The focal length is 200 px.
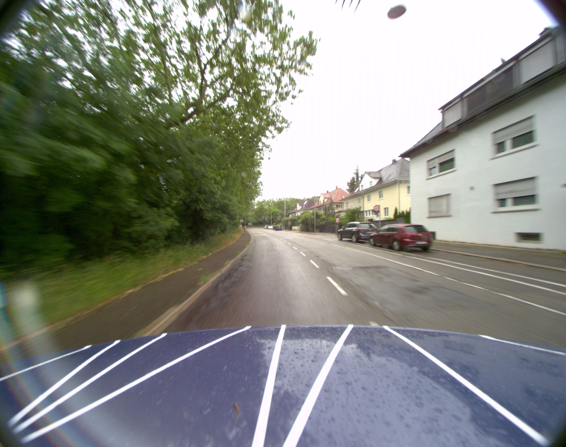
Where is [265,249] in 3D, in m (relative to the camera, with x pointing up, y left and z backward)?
(-1.65, 1.30, -13.71)

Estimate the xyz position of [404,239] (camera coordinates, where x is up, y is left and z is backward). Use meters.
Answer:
(-0.71, -6.11, -10.05)

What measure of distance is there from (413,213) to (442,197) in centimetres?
296

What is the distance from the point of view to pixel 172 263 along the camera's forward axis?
23.1 feet

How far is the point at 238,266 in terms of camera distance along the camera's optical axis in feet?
27.2

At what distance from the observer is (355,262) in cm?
841

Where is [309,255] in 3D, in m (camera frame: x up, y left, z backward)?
(-1.56, -1.35, -10.47)

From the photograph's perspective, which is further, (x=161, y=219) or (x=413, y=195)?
(x=413, y=195)

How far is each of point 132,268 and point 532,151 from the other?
17762 mm

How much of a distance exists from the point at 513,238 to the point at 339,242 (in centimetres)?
961

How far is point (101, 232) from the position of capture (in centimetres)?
608

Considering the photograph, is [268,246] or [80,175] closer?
[80,175]

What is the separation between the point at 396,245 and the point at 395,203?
20997 mm

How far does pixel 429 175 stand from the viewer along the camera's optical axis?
15492 mm

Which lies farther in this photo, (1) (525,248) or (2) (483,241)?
(2) (483,241)

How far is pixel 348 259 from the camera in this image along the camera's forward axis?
8.98 meters

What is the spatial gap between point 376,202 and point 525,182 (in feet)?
78.7

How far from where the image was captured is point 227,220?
11.1 meters

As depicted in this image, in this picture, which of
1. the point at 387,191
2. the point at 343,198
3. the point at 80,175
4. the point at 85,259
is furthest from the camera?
the point at 343,198

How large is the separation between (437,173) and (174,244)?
1831cm

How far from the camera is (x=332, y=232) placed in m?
30.1

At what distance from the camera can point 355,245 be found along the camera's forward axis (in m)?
14.1

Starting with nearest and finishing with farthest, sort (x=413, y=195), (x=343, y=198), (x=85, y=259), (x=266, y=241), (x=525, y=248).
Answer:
(x=85, y=259)
(x=525, y=248)
(x=413, y=195)
(x=266, y=241)
(x=343, y=198)
